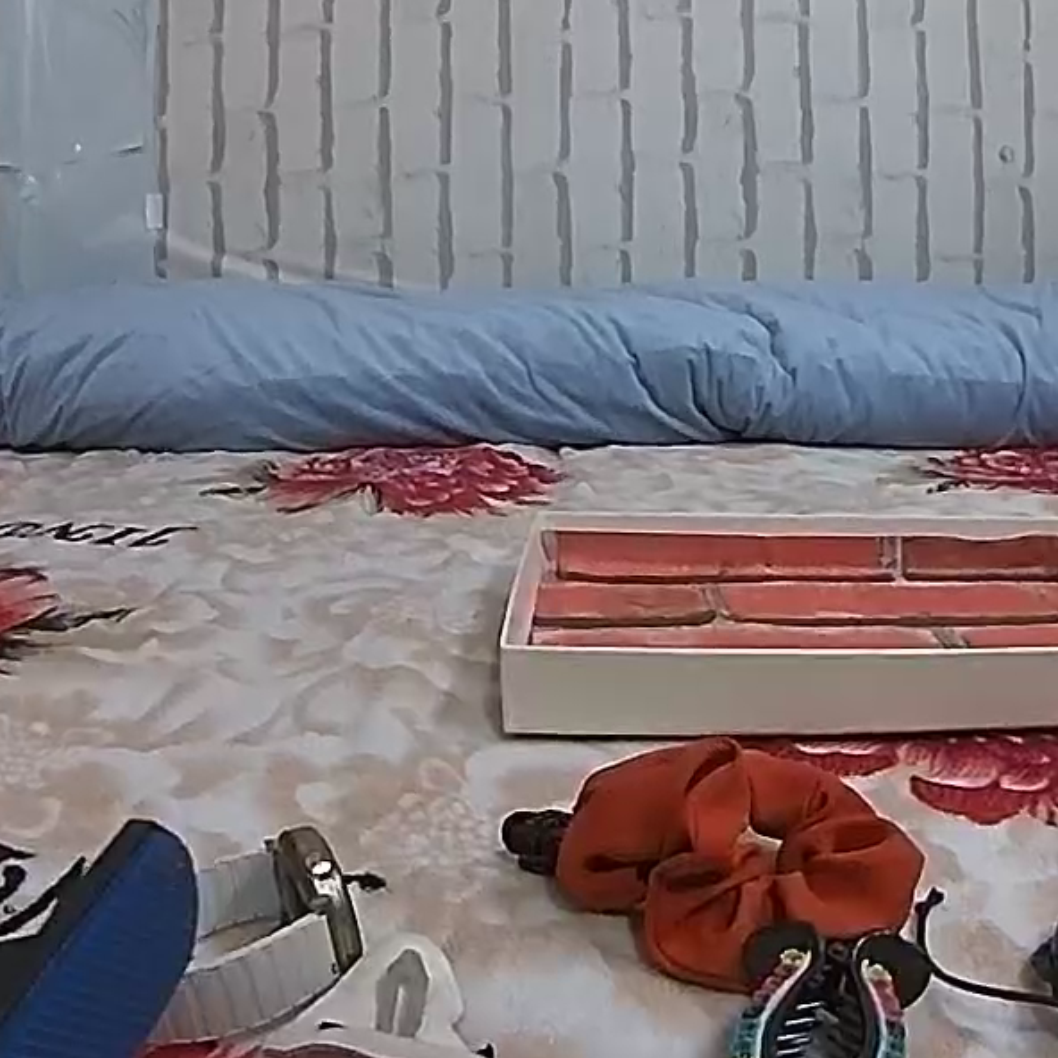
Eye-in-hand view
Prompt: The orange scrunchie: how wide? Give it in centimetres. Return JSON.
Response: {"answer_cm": 9.2}

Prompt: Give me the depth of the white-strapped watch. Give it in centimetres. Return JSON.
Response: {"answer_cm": 26.6}

